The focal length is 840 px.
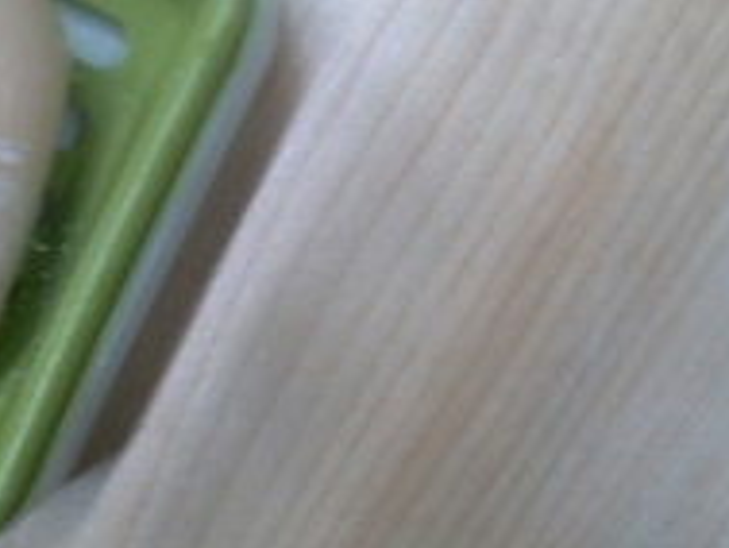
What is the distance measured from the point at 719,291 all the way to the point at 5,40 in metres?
0.137

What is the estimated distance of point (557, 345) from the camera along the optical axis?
0.555 feet

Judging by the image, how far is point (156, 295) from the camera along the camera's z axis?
0.171 meters

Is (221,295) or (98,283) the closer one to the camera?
(98,283)

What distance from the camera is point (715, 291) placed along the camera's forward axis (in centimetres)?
16.7

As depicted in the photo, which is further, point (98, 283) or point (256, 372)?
point (256, 372)

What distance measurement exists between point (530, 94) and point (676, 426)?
0.071 metres

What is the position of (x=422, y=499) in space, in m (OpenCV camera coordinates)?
(0.012, 0.047, 0.172)

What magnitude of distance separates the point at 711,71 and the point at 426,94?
0.174 feet

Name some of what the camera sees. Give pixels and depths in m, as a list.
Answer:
- green soap dish [113, 283]: 0.139 m

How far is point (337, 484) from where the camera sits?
17.2cm

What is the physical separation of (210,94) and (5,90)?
0.034 metres

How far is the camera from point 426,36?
166 mm

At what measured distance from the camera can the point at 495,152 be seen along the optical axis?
0.167 metres

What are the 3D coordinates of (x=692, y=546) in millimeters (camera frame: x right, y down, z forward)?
(65, 55, 170)

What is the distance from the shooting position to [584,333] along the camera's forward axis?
169mm

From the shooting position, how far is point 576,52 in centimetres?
16.6
